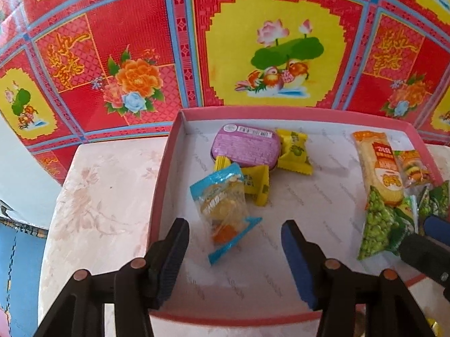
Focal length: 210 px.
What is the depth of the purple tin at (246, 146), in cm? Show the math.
Actual size ≈ 5.8 cm
Edge pixels: (213, 140), (279, 153)
Size in the image = sqrt((279 - 213)^2 + (153 - 140)^2) = 67 px
Depth = focal length * actual size / size in the image = 210 * 5.8 / 67 = 18.2 cm
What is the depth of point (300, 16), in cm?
11.5
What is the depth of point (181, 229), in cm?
10.4
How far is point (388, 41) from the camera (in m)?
0.117
